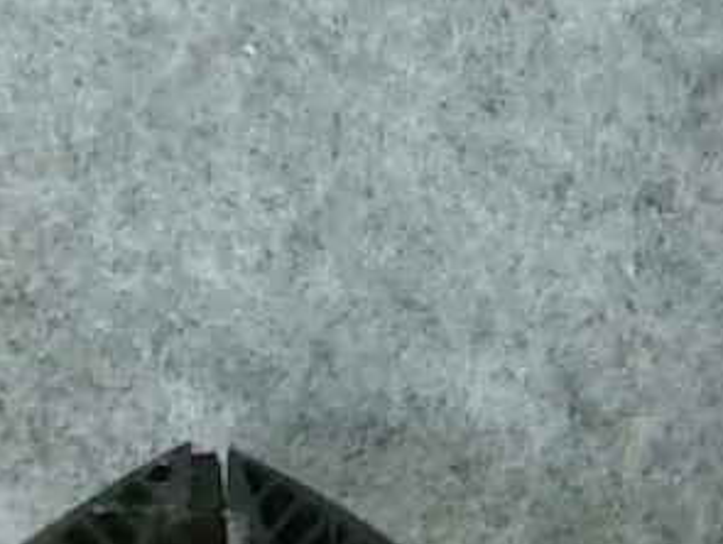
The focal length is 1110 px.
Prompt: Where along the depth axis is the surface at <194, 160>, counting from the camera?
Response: It's roughly 5.4 inches from the lens.

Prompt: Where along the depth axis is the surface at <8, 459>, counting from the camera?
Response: It's roughly 5.1 inches from the lens.

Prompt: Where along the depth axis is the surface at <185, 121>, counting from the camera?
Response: It's roughly 5.4 inches from the lens.

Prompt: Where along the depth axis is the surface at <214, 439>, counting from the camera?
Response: It's roughly 5.3 inches from the lens.

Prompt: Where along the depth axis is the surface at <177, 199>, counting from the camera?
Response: It's roughly 5.4 inches from the lens.

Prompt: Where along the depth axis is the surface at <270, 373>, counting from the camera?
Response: It's roughly 5.4 inches from the lens.

